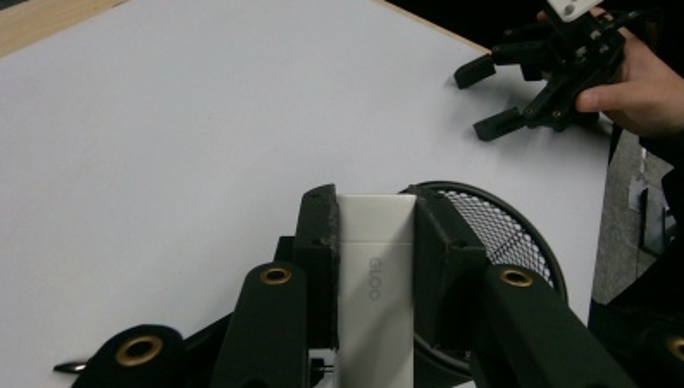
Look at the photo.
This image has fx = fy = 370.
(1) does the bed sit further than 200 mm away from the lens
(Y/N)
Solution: I can't spot any bed.
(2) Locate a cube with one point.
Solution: I don't see the cube anywhere in the frame.
(3) Determine whether the spot at <85, 187> is located at a distance greater than 410 mm from the camera. (Y/N)
Solution: N
(4) Give the pixel coordinates of a white flat bar.
Solution: <374, 302>
